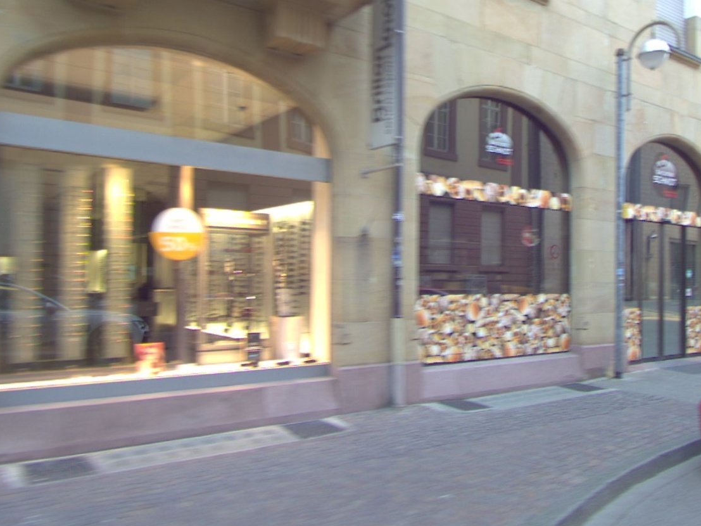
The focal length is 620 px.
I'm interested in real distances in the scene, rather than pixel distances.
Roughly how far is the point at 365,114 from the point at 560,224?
387 cm

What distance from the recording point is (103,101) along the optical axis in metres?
7.98

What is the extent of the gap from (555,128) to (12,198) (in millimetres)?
6775

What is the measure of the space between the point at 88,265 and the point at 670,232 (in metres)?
20.8

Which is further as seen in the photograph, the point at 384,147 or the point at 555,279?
the point at 555,279

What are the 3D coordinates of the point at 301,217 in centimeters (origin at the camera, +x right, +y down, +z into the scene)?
(-61, -55, 792)

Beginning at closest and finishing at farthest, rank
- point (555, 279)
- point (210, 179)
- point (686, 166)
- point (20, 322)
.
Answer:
1. point (20, 322)
2. point (555, 279)
3. point (210, 179)
4. point (686, 166)

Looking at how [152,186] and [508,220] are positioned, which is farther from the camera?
[508,220]

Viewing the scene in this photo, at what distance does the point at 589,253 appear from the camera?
896cm

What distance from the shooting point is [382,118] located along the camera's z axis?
21.6ft

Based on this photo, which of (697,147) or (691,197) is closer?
(697,147)

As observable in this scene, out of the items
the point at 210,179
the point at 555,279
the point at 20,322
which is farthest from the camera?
the point at 210,179

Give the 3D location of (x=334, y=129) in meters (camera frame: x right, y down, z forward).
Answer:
(-0.16, -1.34, 6.55)

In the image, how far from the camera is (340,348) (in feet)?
21.6

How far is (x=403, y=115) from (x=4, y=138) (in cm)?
392

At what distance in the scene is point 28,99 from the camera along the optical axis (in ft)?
22.6

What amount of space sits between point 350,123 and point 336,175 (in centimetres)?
60

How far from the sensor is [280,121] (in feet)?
26.5

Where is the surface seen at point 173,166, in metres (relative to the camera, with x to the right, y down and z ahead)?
(-1.68, -0.88, 6.05)

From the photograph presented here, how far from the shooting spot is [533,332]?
8.58 metres

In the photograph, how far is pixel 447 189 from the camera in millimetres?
7728

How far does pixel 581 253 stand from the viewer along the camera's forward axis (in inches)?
350

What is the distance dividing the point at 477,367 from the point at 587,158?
353 centimetres
